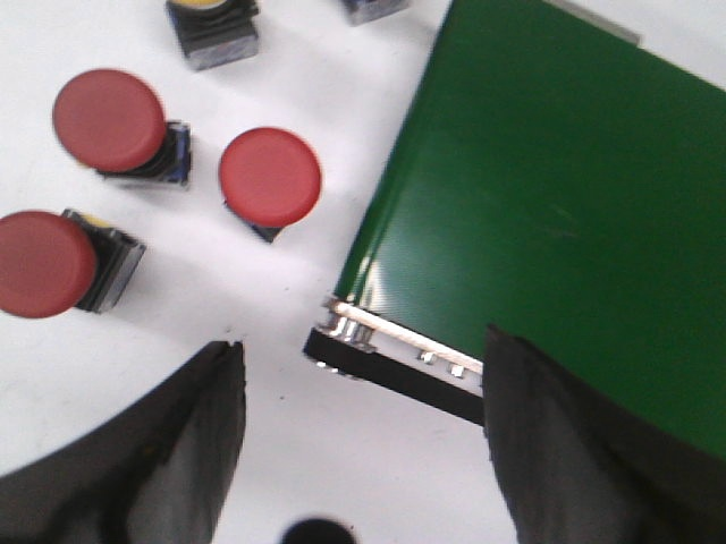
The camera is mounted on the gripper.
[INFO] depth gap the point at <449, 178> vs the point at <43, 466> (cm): 15.3
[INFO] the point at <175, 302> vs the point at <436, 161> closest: point at <436, 161>
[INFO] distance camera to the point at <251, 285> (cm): 27.7
